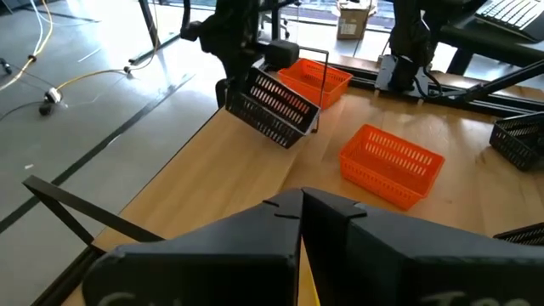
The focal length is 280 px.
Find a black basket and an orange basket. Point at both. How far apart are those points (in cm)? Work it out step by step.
Black basket: pixel (270, 117), depth ≈ 48.7 cm
Orange basket: pixel (388, 165), depth ≈ 53.5 cm
Gap across the image ≈ 24.3 cm
Depth gap = 53.5 - 48.7 = 4.8 cm
Total distance = √(gap across the image² + depth gap²) = √(24.3² + 4.8²) = 24.8 cm
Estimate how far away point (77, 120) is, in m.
2.000
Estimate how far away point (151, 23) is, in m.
2.860
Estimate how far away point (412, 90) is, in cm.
68.9
